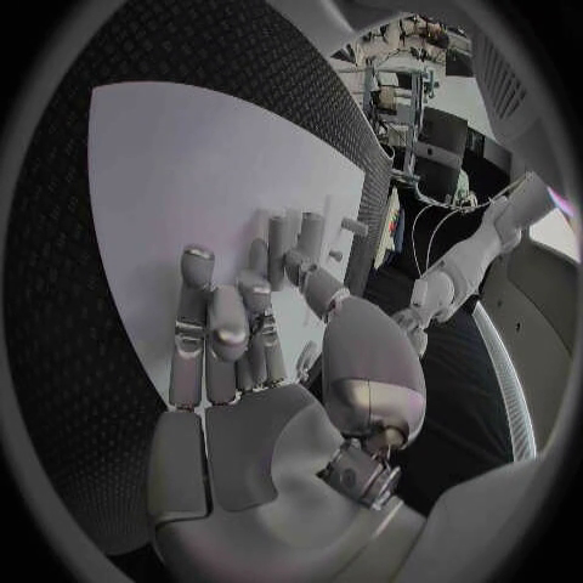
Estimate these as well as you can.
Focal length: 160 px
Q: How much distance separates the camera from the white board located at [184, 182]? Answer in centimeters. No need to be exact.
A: 8 cm
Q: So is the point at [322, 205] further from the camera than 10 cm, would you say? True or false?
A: true
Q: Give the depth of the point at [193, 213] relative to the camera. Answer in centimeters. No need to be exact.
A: 9 cm
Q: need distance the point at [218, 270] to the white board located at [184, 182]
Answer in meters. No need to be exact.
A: 0.06 m
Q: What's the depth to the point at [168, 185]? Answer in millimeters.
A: 69 mm
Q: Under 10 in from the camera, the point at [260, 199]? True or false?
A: true
